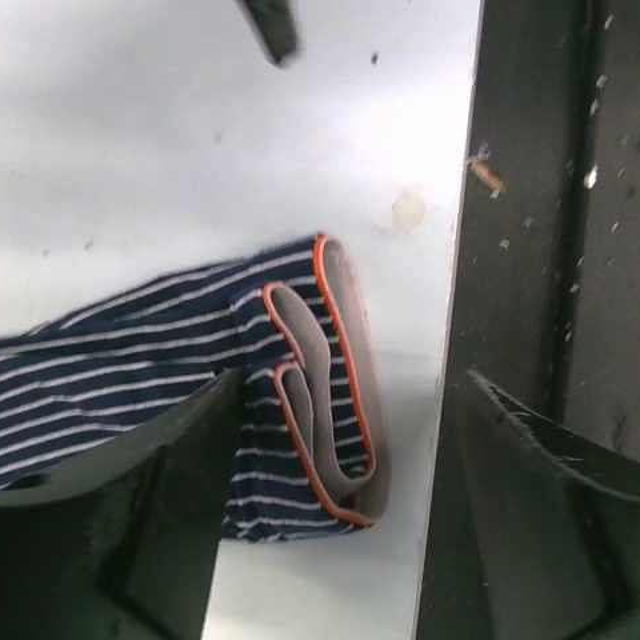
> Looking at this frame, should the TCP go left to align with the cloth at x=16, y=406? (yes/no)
Yes.
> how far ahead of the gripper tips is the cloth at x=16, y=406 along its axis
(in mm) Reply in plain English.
Roughly 15 millimetres ahead of the tips.
